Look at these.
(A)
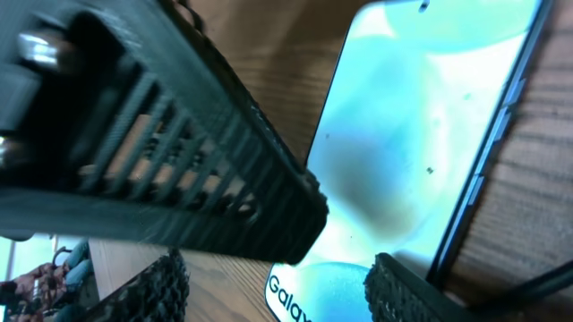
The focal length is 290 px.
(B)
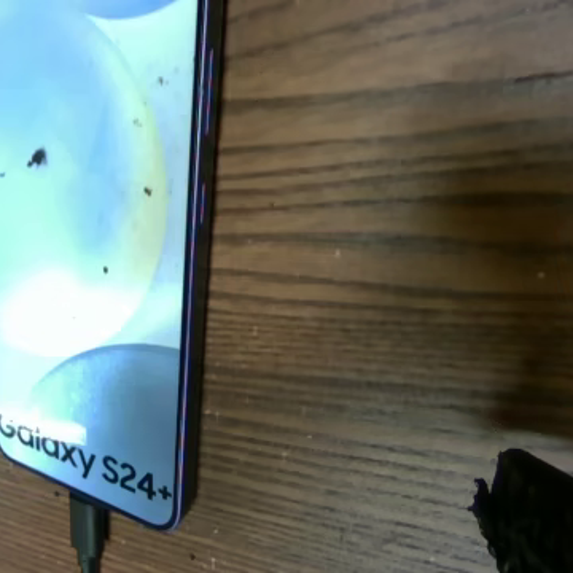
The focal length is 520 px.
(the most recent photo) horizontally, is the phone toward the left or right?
left
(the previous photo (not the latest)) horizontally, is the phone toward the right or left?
right
